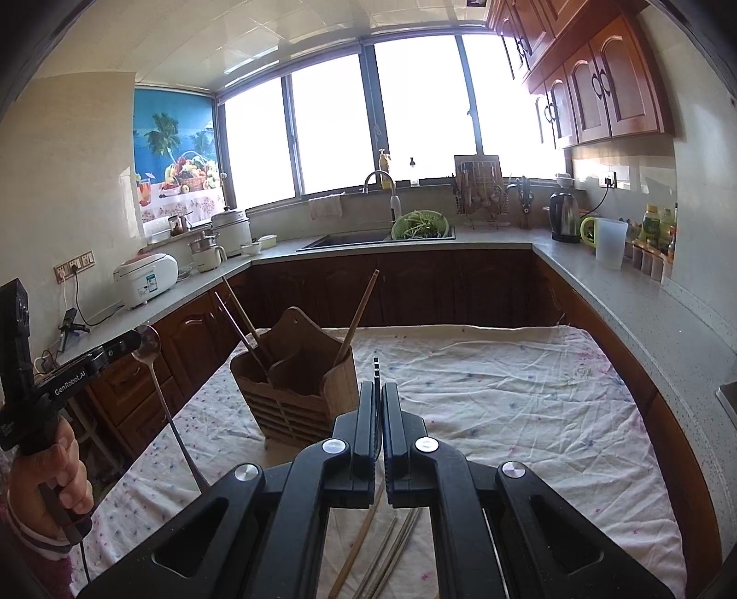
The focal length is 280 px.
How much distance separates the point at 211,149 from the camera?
1.767m

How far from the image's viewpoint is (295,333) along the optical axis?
1.125 feet

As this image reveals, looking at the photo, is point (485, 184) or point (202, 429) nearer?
point (202, 429)

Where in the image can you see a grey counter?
[645,314]

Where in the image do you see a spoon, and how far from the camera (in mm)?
(147, 343), 198 mm

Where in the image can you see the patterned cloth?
(529,414)

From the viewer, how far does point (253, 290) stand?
58.47 inches

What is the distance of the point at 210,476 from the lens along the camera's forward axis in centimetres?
30.4

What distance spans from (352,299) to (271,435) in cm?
107.3

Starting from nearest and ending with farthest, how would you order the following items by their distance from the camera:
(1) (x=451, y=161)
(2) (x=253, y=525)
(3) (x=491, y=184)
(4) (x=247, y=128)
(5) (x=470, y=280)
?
(2) (x=253, y=525)
(5) (x=470, y=280)
(3) (x=491, y=184)
(1) (x=451, y=161)
(4) (x=247, y=128)

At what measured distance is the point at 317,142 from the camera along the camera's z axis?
5.855 ft

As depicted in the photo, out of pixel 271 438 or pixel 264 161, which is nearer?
pixel 271 438

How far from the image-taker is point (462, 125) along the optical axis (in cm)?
149.8

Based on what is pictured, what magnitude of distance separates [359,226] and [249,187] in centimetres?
110.9

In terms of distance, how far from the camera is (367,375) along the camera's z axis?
0.494m

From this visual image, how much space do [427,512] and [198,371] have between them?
120.0 centimetres

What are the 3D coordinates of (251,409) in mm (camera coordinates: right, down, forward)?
(-172, 130, 354)

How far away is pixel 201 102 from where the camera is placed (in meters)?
1.503

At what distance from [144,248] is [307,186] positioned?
49.52 inches

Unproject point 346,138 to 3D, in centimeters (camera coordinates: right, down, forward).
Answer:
(-20.3, -126.7, 172.9)

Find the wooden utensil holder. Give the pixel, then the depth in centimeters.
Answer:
[295, 387], 32.6 centimeters
